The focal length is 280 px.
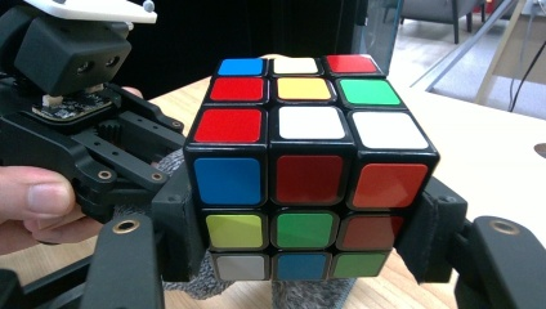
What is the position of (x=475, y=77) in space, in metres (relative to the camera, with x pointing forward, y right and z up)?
(2.009, 1.481, 0.562)

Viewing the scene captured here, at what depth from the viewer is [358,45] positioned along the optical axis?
4.997ft

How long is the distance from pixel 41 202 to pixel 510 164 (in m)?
0.433

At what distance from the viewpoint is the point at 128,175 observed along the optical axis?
0.129 m

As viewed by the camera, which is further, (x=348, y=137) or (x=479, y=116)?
(x=479, y=116)

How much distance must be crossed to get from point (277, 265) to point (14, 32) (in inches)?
5.65

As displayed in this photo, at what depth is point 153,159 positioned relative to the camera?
17.4 cm

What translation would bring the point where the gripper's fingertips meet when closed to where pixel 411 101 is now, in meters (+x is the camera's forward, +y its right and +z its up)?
(0.347, 0.222, 0.098)

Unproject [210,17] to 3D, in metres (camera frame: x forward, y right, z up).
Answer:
(1.188, -0.261, 0.590)

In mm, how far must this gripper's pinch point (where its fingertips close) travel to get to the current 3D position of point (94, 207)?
96

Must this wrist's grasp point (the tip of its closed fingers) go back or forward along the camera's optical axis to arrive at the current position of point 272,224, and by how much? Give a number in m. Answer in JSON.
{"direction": "back", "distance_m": 0.036}

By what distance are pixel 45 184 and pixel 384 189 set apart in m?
0.138

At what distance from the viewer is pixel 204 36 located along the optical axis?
1196 mm

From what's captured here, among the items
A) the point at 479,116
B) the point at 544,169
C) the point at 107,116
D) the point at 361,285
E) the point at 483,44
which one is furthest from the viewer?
the point at 483,44

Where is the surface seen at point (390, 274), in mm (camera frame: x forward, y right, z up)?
(226, 97, -97)

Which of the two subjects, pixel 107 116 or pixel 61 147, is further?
pixel 107 116

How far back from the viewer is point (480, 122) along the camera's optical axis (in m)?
0.400

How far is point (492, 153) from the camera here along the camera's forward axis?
343 mm

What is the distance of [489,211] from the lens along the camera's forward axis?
10.74 inches

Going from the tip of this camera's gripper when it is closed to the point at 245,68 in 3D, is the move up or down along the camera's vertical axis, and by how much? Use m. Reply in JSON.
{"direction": "up", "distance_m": 0.035}

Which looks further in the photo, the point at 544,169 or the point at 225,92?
the point at 544,169

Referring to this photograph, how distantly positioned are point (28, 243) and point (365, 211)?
0.211m

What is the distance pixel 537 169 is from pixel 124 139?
421 millimetres

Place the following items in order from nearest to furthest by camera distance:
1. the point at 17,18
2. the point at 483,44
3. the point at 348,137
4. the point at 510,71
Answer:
the point at 348,137 → the point at 17,18 → the point at 510,71 → the point at 483,44

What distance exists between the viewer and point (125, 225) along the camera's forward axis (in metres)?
0.066

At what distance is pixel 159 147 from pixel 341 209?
13.0 cm

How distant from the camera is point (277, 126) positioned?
6.5cm
